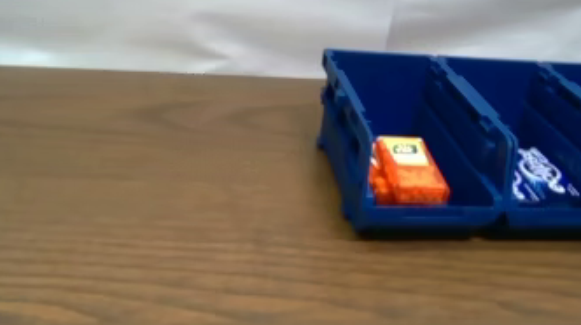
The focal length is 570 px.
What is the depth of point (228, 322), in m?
0.33
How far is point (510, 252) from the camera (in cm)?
40.1
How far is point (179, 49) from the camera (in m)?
0.60
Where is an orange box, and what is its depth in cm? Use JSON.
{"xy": [408, 170], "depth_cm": 39.1}
